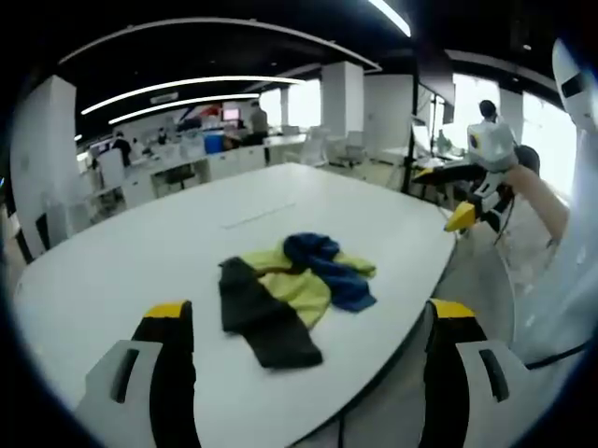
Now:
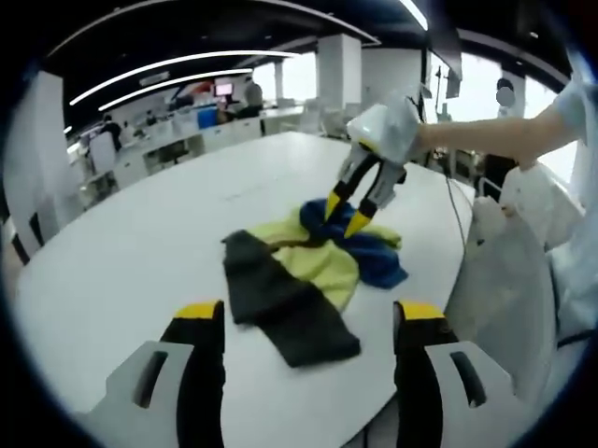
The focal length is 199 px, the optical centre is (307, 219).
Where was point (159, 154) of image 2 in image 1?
[166, 175]
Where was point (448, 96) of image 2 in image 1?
[444, 122]
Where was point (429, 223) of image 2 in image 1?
[407, 253]
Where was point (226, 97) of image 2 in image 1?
[237, 120]
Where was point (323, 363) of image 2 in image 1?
[291, 368]
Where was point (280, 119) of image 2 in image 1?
[284, 148]
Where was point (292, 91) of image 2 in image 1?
[297, 118]
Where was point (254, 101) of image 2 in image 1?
[259, 127]
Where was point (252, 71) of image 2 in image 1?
[259, 96]
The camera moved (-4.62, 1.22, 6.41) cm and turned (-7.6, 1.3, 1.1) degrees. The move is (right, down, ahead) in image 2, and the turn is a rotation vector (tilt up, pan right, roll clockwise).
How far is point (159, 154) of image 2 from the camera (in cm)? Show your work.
In image 1: (166, 175)
Lens distortion: too large to triangulate
Depth ≈ 235.2 cm
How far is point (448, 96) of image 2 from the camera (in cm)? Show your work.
In image 1: (444, 122)
Lens distortion: too large to triangulate
Depth ≈ 121.7 cm
